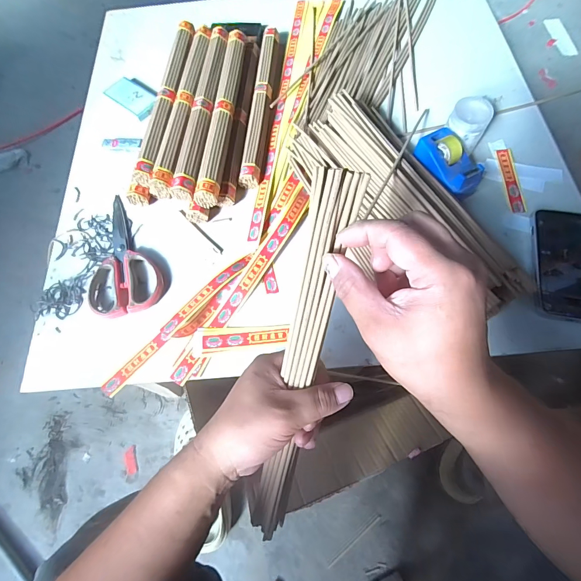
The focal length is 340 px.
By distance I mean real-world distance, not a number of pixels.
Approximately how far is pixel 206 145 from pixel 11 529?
921 mm

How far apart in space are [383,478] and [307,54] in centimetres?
88.9

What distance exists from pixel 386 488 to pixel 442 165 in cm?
67.4

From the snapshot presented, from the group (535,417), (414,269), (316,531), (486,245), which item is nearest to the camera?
(414,269)

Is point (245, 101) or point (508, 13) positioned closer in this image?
point (245, 101)

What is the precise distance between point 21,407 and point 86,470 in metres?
0.251

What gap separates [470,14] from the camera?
65.0 cm

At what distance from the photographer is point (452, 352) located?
0.199 meters

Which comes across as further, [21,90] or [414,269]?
[21,90]

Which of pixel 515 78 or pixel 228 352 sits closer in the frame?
pixel 228 352

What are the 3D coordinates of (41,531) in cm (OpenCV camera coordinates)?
(-54.9, 53.3, 74.2)

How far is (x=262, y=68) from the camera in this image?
60.0 centimetres

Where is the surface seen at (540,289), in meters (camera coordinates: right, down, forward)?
(0.320, -0.002, 0.430)

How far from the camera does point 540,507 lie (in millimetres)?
229

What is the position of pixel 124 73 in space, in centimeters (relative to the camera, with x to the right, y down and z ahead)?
(-31.9, -41.5, 64.4)

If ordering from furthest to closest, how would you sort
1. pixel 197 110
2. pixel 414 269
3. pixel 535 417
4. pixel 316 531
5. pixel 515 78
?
pixel 316 531 > pixel 515 78 > pixel 197 110 > pixel 535 417 > pixel 414 269

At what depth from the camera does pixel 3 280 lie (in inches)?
40.30

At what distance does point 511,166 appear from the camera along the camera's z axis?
1.673 feet

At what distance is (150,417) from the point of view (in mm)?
825

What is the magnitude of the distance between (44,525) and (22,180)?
3.322 ft

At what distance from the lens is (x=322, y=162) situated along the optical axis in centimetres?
51.4

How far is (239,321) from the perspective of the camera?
0.453 meters

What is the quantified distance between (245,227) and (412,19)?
0.561 metres
